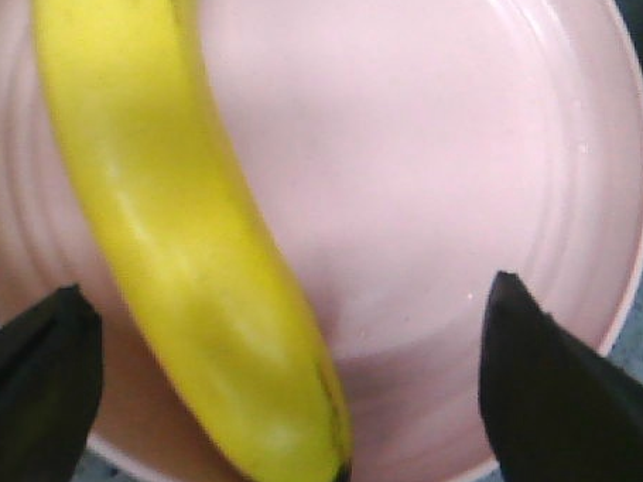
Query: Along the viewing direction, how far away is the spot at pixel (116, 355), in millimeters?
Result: 176 mm
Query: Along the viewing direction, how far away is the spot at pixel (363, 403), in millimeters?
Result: 193 mm
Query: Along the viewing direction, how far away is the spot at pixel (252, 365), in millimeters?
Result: 153 mm
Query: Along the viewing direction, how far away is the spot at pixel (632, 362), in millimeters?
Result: 226 mm
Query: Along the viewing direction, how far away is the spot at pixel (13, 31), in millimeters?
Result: 174 mm
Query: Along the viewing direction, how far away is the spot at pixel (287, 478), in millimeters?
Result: 161 mm
